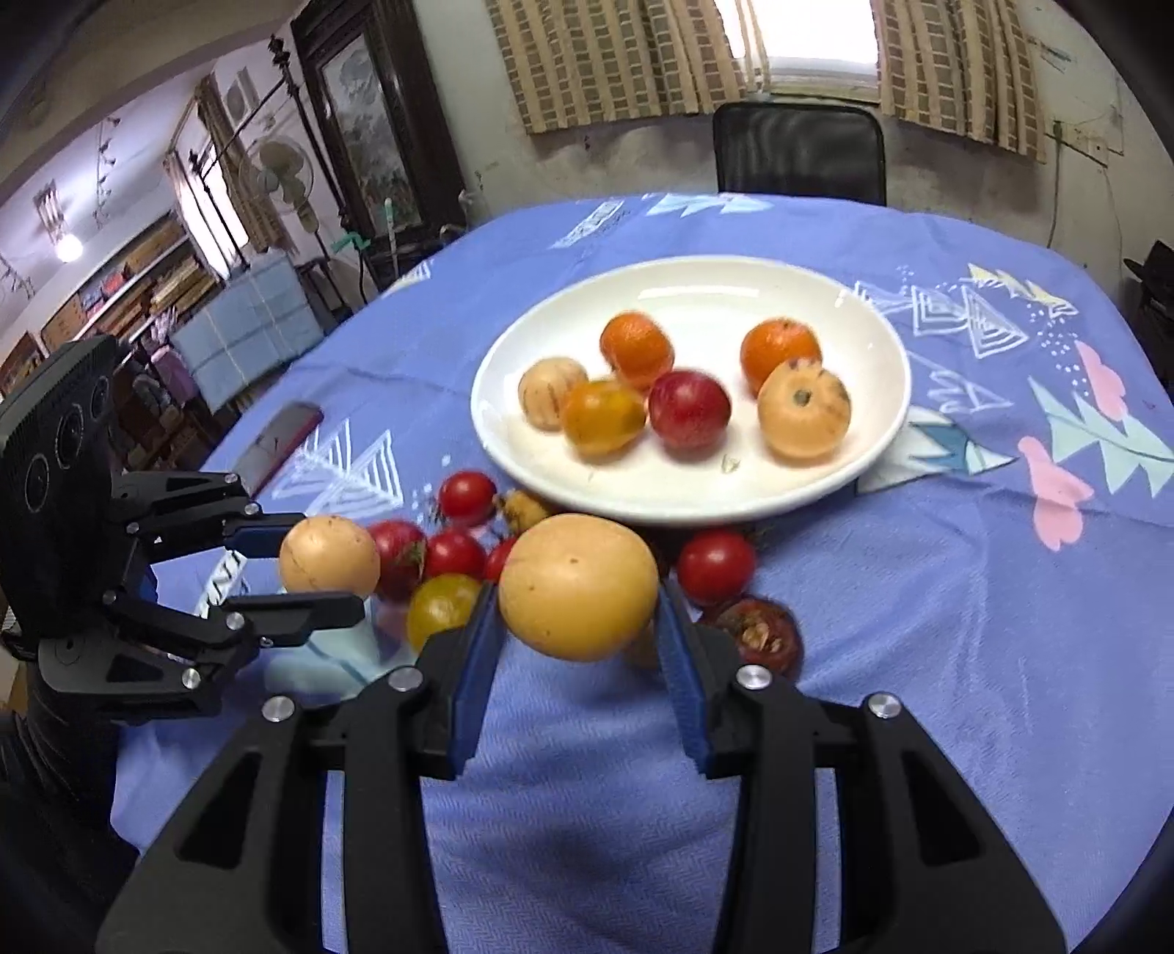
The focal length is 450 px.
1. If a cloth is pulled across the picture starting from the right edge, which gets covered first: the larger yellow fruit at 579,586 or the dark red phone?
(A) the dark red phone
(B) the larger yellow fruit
B
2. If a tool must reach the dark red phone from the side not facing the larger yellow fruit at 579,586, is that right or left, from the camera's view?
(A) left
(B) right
A
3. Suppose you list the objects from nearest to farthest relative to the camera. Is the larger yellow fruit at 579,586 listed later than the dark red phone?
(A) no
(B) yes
A
